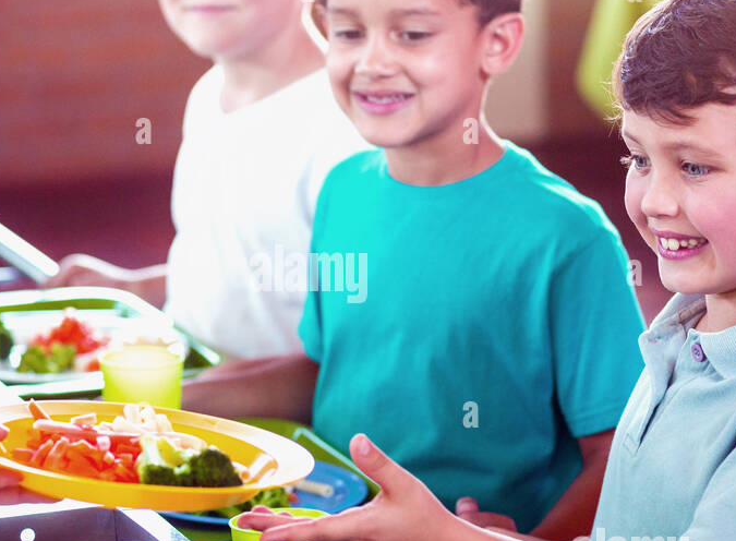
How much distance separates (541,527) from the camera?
1.57 meters

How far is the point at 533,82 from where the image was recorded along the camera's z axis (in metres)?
6.31

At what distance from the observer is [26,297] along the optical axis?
2221 mm

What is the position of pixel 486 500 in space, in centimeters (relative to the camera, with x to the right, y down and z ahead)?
(14, 27, 172)

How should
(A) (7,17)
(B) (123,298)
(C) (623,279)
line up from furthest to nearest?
(A) (7,17) > (B) (123,298) > (C) (623,279)

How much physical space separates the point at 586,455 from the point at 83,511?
0.62 metres

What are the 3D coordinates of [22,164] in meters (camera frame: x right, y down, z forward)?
(-1.34, -0.41, 5.66)

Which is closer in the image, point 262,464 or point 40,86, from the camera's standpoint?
point 262,464

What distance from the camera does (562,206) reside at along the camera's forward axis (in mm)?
1702

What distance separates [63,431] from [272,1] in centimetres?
121

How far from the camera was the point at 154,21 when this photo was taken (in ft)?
18.8

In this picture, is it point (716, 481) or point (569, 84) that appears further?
point (569, 84)

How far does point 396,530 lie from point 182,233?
1.44 m

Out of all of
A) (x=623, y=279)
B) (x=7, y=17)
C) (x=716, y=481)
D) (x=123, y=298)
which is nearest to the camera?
(x=716, y=481)

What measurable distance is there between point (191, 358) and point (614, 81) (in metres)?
0.91

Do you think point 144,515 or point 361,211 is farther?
point 361,211

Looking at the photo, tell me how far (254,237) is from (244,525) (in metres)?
1.19

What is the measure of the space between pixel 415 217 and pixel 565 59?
15.4ft

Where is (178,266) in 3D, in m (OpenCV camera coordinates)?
(-0.31, -0.01, 2.37)

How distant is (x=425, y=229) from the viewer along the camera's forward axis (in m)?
1.78

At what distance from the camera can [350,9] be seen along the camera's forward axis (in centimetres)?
178

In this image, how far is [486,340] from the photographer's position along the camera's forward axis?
1729mm

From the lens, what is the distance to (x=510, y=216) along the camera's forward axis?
5.66ft
